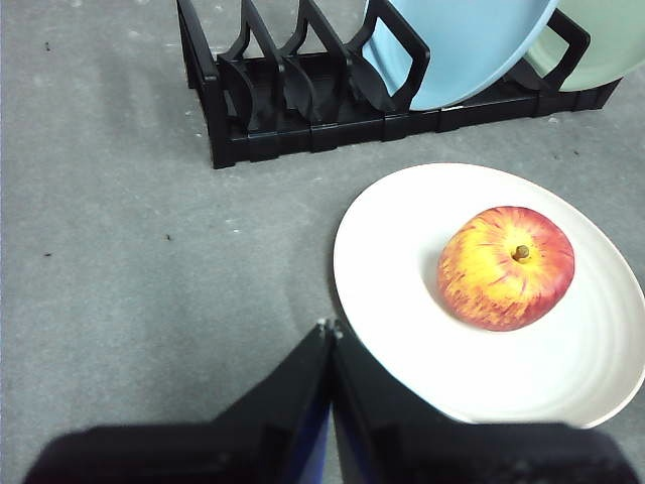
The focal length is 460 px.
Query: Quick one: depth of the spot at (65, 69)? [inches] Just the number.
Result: 16.0
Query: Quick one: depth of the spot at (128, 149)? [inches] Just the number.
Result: 14.0
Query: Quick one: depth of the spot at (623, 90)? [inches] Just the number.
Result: 19.7
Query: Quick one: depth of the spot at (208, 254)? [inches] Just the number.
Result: 12.1
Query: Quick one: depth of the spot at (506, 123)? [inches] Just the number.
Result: 17.3
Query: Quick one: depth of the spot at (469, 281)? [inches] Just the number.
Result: 10.1
